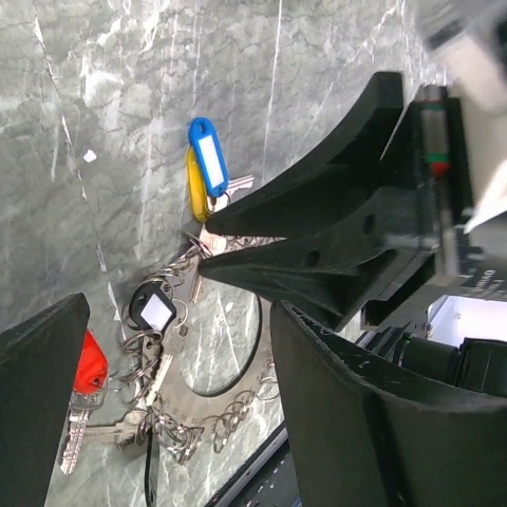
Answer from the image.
Want the silver key at (82, 404) farther from the image centre? Push it from which side, right or left?
[a] left [b] right
-> b
If someone who confuses left with right were asked to point at the object on the left here, which would they point at, the silver key at (82, 404) or the blue tag at (205, 142)?
[a] the silver key [b] the blue tag
-> b
